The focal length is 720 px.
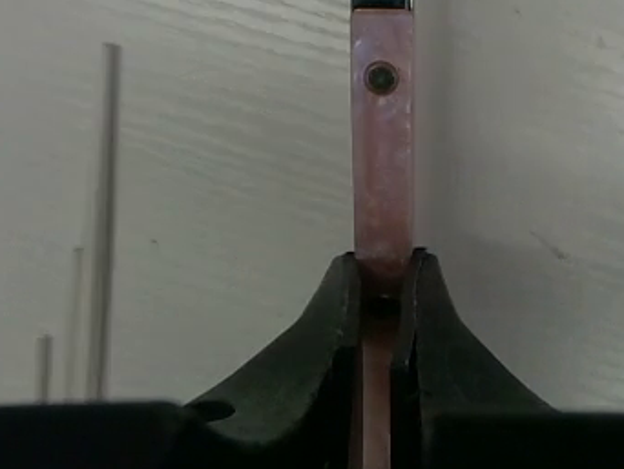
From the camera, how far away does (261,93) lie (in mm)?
165

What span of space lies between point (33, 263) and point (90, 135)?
3.7 cm

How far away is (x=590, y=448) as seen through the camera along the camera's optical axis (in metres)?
0.032

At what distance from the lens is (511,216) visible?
15.7 centimetres

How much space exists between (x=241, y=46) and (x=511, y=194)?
0.069 metres

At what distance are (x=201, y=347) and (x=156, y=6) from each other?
0.082 m

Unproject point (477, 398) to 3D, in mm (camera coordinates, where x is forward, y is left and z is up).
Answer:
(76, -18, -17)

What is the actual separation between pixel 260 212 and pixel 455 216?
46 mm

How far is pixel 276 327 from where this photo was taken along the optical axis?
0.179 m

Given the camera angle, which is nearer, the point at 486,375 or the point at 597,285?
the point at 486,375

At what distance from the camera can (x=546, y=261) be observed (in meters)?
0.158

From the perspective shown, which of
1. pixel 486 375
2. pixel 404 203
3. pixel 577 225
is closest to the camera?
pixel 486 375

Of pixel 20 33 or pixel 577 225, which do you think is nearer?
pixel 577 225

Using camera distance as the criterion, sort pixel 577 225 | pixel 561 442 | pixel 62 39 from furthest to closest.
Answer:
pixel 62 39 > pixel 577 225 > pixel 561 442

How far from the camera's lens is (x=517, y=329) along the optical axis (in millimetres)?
163

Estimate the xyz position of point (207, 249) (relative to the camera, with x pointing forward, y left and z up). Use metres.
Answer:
(0.178, 0.024, -0.003)

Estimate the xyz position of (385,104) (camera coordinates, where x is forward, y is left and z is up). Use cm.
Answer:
(12.7, -1.3, 2.3)

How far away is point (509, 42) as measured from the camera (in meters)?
0.148

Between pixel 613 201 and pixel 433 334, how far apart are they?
0.075 metres

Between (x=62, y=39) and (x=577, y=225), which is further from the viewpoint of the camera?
(x=62, y=39)

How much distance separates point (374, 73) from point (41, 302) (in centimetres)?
11.2

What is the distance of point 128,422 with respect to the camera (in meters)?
0.036

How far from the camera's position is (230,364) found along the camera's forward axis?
0.184 m
